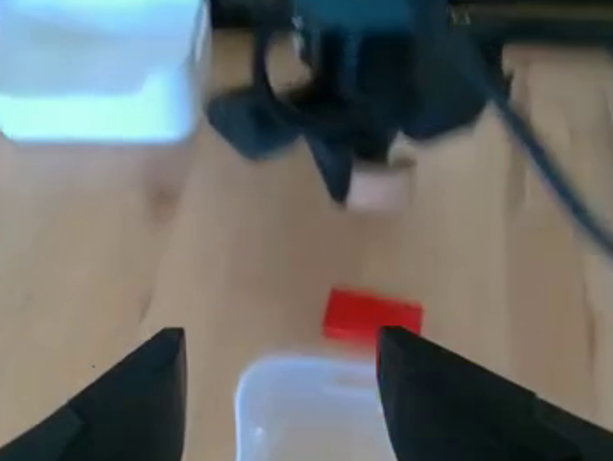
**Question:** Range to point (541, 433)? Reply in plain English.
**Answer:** Measured from the camera, point (541, 433) is 6.8 cm away.

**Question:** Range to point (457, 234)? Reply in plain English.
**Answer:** Measured from the camera, point (457, 234) is 41.8 cm away.

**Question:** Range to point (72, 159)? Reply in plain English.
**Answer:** Measured from the camera, point (72, 159) is 46.4 cm away.

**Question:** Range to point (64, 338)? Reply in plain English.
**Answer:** Measured from the camera, point (64, 338) is 37.6 cm away.

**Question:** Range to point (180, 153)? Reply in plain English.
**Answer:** Measured from the camera, point (180, 153) is 46.5 cm away.

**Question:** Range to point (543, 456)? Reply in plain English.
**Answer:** Measured from the camera, point (543, 456) is 6.3 cm away.

